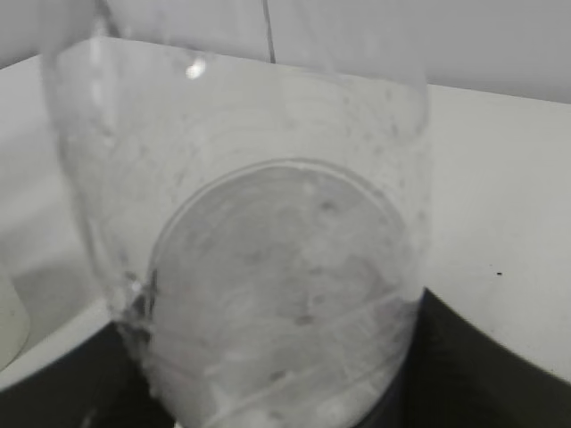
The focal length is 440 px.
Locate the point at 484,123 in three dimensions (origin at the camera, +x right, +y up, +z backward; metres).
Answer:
(0.169, 0.064, -0.376)

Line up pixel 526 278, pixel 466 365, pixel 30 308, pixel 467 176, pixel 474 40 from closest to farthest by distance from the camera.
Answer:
pixel 466 365 → pixel 526 278 → pixel 30 308 → pixel 467 176 → pixel 474 40

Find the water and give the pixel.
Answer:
[285,294]

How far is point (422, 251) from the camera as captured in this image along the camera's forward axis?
0.268 m

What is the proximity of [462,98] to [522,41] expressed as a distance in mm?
67

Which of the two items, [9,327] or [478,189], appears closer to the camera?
[9,327]

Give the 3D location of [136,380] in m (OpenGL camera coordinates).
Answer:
(-0.026, -0.032, -0.077)

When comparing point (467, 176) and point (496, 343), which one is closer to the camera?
point (496, 343)

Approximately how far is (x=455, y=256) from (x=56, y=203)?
32.0cm

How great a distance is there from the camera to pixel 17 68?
2.453 feet

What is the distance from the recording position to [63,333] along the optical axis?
25.7 centimetres

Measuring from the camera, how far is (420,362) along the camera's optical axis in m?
0.083

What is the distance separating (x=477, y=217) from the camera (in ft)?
0.934

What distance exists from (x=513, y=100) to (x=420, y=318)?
14.92 inches

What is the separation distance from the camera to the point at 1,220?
36.8cm

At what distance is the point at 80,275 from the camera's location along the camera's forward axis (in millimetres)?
298

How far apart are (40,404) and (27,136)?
52.3cm

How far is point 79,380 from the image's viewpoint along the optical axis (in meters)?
0.069
